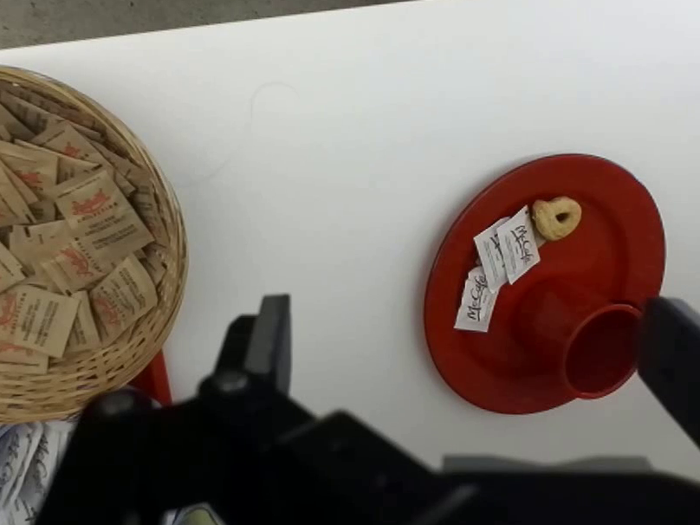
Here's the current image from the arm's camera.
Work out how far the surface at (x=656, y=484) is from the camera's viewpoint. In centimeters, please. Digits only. 9.6
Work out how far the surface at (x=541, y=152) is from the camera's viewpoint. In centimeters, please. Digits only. 58.0
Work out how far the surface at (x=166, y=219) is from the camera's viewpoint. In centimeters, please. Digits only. 44.5
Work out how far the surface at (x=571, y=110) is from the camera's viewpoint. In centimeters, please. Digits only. 57.6
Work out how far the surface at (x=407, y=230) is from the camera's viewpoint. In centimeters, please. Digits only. 56.4
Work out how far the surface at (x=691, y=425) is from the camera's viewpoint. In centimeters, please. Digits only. 13.9
